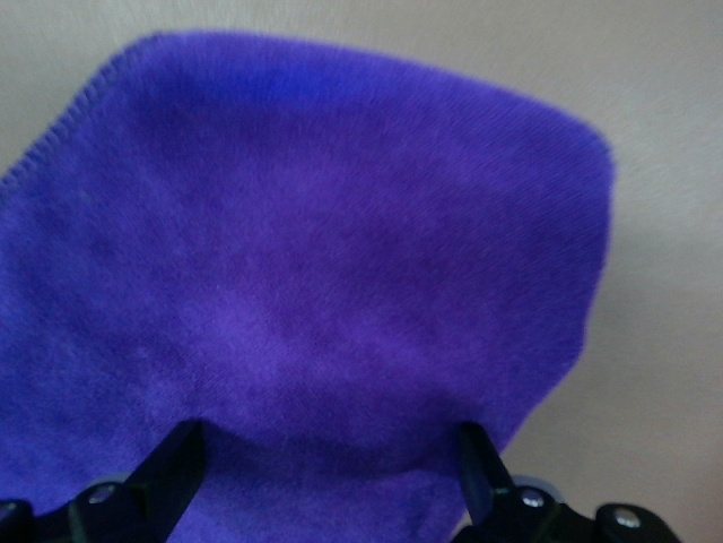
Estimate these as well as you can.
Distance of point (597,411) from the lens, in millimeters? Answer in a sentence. From the lens, point (597,411) is about 153 millimeters away.
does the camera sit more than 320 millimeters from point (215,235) Nope
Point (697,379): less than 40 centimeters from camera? Yep
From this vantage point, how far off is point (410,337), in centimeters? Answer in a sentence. Seen from the camera, point (410,337) lies at a depth of 13.7 centimeters.
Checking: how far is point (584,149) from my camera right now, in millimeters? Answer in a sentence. Point (584,149) lies at roughly 125 millimeters from the camera.
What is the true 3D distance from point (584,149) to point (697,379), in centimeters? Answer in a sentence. The direct distance between point (584,149) and point (697,379) works out to 9.2 centimeters.
